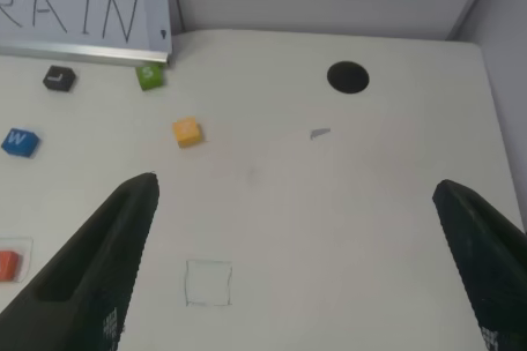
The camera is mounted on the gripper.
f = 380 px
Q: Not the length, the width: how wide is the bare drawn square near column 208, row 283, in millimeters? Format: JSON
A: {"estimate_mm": 50}
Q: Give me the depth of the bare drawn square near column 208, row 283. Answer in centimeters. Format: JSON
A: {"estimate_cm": 40.4}
